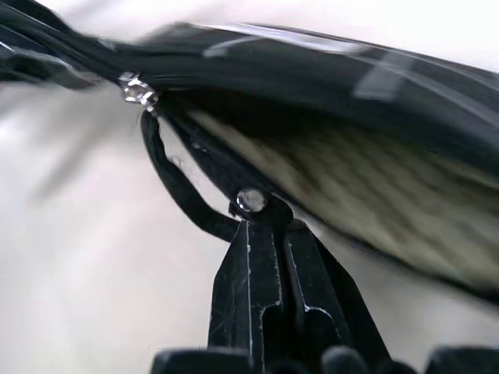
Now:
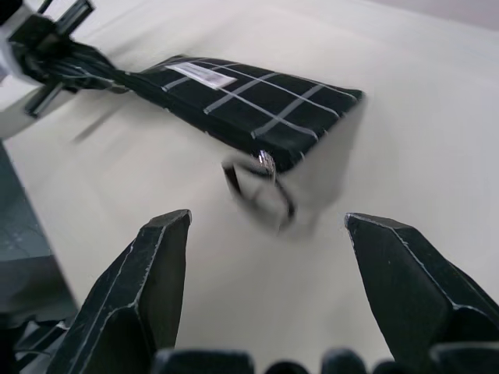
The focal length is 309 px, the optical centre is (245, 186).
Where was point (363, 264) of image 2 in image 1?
on the gripper
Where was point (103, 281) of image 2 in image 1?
on the gripper
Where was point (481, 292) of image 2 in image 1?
on the gripper
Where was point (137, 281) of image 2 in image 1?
on the gripper
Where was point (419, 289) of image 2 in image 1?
on the gripper
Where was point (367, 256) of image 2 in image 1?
on the gripper
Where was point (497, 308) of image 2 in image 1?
on the gripper
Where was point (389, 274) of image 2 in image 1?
on the gripper
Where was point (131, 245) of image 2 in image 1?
on the gripper
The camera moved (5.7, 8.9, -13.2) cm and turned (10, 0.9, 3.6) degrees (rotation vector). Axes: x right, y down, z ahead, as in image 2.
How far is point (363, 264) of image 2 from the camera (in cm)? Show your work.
Same point in image 1: it moves with the camera, so can't triangulate
Depth by eye ~ 9.1 cm
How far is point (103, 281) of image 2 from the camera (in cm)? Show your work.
Same point in image 1: it moves with the camera, so can't triangulate
Depth by eye ~ 6.3 cm
